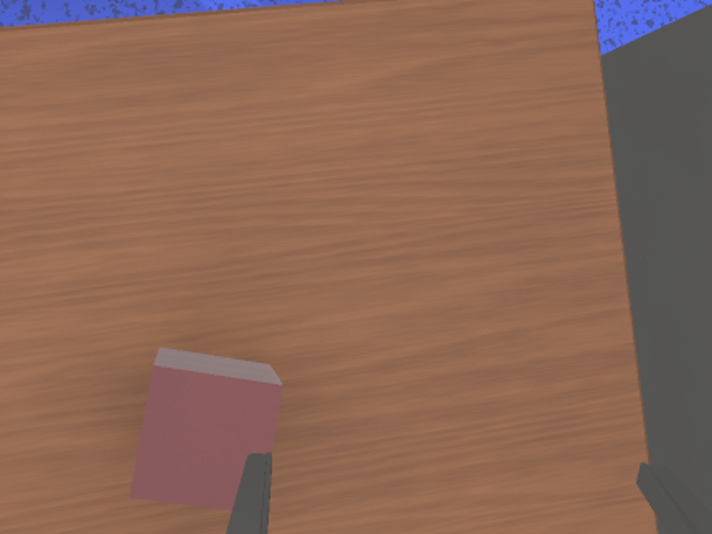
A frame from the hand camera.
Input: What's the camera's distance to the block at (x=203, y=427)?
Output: about 19.4 cm
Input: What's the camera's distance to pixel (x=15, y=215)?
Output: about 21.4 cm
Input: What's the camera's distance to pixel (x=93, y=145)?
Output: about 21.8 cm
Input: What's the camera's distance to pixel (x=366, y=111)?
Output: about 23.7 cm
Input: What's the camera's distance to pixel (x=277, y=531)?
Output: about 23.5 cm
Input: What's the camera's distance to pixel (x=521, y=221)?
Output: about 25.0 cm
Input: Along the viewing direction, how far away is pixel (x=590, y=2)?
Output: about 25.3 cm
